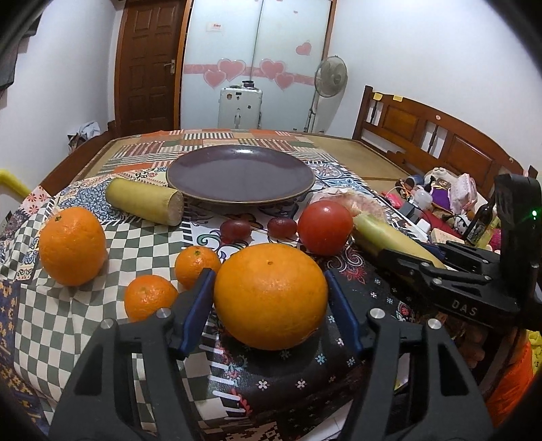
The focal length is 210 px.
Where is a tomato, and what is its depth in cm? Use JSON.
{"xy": [326, 224], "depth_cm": 16.0}
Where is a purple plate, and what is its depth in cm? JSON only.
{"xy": [232, 173], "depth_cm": 28.6}
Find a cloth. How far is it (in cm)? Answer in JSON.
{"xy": [290, 392], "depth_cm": 8.8}
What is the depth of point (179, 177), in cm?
23.9
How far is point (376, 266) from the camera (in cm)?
17.9
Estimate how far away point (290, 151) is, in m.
1.034
